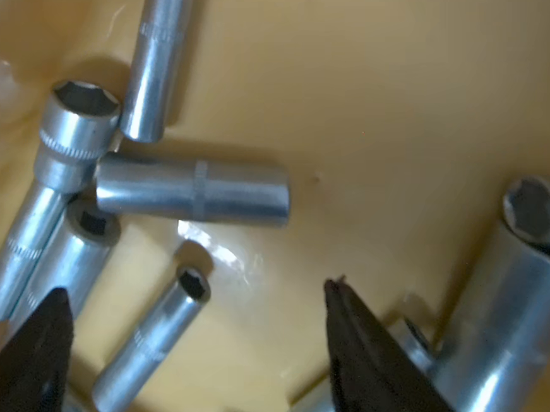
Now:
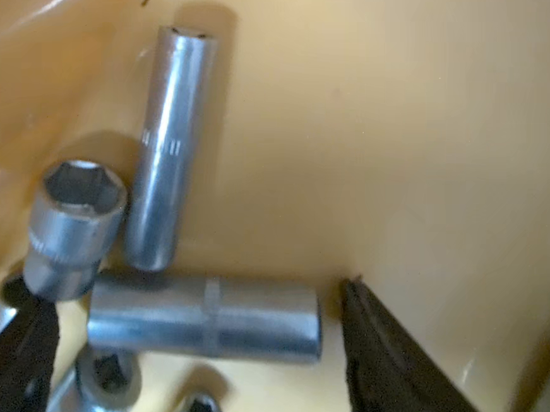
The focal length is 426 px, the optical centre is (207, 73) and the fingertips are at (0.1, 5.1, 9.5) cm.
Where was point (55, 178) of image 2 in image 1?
[63, 91]
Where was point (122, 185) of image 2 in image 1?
[117, 101]
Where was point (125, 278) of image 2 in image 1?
[126, 156]
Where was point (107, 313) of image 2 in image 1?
[111, 183]
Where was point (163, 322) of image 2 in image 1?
[159, 189]
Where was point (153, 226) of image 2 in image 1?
[149, 103]
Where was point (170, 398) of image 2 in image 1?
[168, 272]
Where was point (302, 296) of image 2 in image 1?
[277, 173]
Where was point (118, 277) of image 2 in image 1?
[119, 155]
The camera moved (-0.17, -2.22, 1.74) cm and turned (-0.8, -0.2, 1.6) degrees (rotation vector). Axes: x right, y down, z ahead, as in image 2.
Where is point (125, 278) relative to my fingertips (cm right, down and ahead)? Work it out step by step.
In image 1: (126, 156)
Lens distortion: small
With the camera's turn undone = (126, 156) rotated by (0.8, 0.2, -1.6) degrees = (130, 152)
Parallax in y = 152 - 278 = -126 px
Pixels from centre = 152 - 73 = 79 px
Depth = (focal length × move down - pixels from centre × move ahead) / parallax = (426 × (-2.22) - 79 × 1.74) / (-126) = (-945.72 - 137.46) / (-126) = -1083.18 / (-126) = 8.6 cm
Right of the camera ≈ -1.6 cm
Down from the camera ≈ 3.9 cm
From the fingertips = (right, down, depth) - fingertips = (-1.6, 3.9, 8.6) - (0.1, 5.1, 9.5) = (-1.7, -1.2, -0.9) cm
Between the fingers? maybe
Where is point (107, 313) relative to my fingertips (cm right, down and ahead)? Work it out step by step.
In image 1: (111, 183)
Lens distortion: small
With the camera's turn undone = (111, 183) rotated by (0.8, 0.2, -1.6) degrees = (116, 179)
Parallax in y = 179 - 313 = -134 px
Pixels from centre = 179 - 73 = 106 px
Depth = (focal length × move down - pixels from centre × move ahead) / parallax = (426 × (-2.22) - 106 × 1.74) / (-134) = (-945.72 - 184.44) / (-134) = -1130.16 / (-134) = 8.4 cm
Right of the camera ≈ -2.0 cm
Down from the camera ≈ 4.5 cm
From the fingertips = (right, down, depth) - fingertips = (-2.0, 4.5, 8.4) - (0.1, 5.1, 9.5) = (-2.1, -0.6, -1.1) cm
Between the fingers? maybe
